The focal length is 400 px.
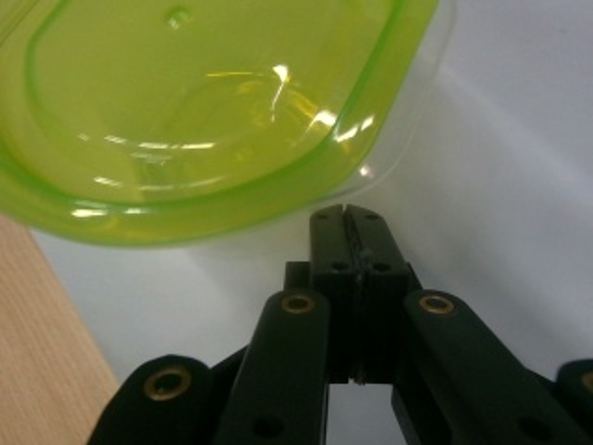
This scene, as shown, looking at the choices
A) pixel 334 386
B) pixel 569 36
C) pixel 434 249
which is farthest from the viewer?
pixel 569 36

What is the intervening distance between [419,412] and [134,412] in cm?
4.6

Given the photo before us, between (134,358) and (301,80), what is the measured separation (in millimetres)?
109

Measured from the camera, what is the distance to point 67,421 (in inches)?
5.30

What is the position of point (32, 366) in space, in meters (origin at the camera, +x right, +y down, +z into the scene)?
(-0.093, 0.051, 0.143)

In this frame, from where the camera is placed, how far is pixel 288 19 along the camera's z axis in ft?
0.541

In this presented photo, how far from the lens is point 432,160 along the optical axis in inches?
5.27

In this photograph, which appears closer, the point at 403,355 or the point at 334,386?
the point at 403,355

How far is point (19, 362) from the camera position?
0.144m

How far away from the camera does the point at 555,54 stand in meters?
0.144

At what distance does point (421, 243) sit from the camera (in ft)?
0.406

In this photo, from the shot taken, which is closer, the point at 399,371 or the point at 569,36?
the point at 399,371

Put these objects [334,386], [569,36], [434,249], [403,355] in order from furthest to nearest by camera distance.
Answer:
[569,36], [434,249], [334,386], [403,355]

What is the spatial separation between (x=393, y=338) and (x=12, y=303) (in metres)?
0.148

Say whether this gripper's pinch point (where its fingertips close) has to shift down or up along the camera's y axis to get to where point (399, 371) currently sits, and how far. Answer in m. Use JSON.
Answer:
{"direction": "down", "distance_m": 0.022}

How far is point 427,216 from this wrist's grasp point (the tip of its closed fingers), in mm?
35

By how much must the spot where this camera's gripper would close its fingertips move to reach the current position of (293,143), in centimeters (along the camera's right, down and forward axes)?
(-1.2, -3.3, 2.4)

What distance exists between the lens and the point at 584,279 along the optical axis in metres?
0.114

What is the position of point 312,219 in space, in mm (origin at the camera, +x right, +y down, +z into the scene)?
(4, -1, 101)

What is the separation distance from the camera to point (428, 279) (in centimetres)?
12.0

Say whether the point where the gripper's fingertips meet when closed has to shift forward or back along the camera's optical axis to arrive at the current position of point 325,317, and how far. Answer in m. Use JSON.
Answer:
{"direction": "back", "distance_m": 0.043}

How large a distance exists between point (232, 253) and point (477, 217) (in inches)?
3.02

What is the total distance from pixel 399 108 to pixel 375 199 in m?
0.039

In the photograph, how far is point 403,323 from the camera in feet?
0.243

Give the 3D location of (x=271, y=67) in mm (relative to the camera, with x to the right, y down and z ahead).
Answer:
(-10, -60, 157)

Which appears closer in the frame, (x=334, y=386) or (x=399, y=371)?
(x=399, y=371)

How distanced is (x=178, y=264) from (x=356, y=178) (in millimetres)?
61
